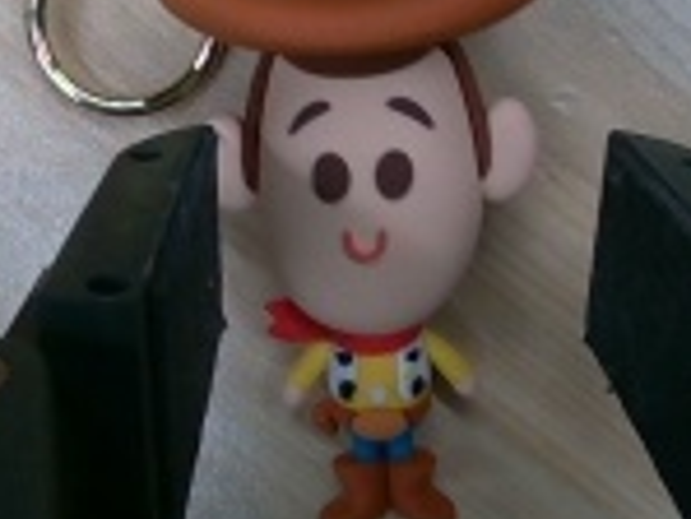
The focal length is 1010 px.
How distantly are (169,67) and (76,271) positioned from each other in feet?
0.180

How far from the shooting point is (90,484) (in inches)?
2.94

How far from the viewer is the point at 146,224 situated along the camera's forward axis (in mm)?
79

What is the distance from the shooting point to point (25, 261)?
0.126 m

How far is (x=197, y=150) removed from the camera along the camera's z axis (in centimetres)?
9.3

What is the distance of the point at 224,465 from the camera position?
0.129 meters

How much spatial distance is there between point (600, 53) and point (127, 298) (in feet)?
0.243

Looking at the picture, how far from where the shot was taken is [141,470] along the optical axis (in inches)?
2.93

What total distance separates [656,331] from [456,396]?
0.043 metres

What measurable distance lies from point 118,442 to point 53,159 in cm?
6.0

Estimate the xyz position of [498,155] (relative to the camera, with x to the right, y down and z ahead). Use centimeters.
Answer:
(1.4, -1.0, 9.2)

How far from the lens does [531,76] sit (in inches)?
4.80

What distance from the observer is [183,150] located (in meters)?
0.091

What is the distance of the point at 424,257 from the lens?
0.297ft

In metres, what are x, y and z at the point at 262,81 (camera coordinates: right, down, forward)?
(-0.008, -0.016, 0.091)

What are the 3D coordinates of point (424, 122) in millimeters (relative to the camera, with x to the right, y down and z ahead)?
(7, -12, 86)

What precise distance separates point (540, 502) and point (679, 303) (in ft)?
0.173

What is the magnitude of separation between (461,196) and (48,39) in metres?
0.061
